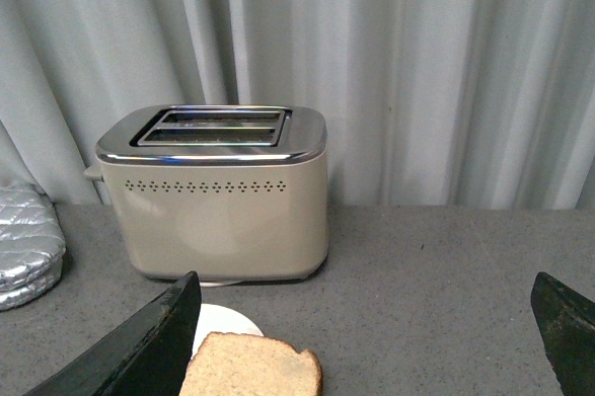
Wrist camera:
The lateral move that lines the hand up with the plate @ (215, 318) is 128 millimeters to the left.
Laterally, the toaster @ (217, 187) lies away from the gripper tips by 121 millimeters to the left.
The bread @ (246, 382) is positioned to the gripper's left.
The toaster @ (217, 187) lies ahead of the gripper tips, along the gripper axis, by 290 millimeters.
Measured along the approach axis, the fingertips are short of the plate @ (215, 318) by 236 millimeters.
Only counting the approach direction, the bread @ (246, 382) is forward of the fingertip plane by 150 millimeters.
